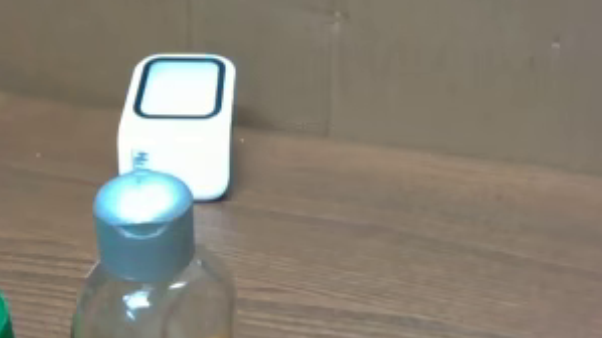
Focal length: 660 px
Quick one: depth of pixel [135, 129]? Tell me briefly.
20.1 inches or so.
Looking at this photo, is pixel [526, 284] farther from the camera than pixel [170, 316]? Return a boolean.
True
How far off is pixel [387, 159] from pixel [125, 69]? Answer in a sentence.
I get 11.9 inches.
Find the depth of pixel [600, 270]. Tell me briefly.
About 18.2 inches from the camera.
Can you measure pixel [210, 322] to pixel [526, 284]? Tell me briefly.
11.4 inches
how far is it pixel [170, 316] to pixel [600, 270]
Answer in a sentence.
It's about 14.0 inches.
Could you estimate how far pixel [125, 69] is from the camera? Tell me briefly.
27.6 inches.
